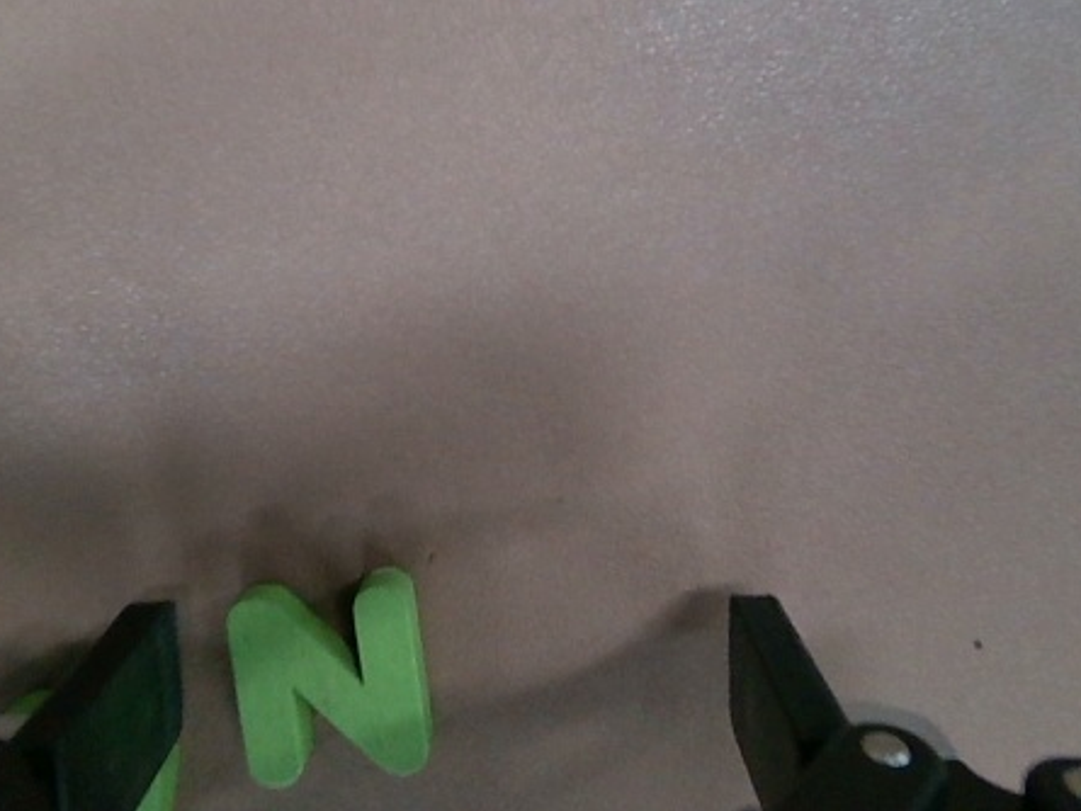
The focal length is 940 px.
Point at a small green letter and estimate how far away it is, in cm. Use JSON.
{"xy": [297, 668], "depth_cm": 14.6}
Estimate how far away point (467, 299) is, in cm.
15.0
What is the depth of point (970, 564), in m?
0.151
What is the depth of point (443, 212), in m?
0.149
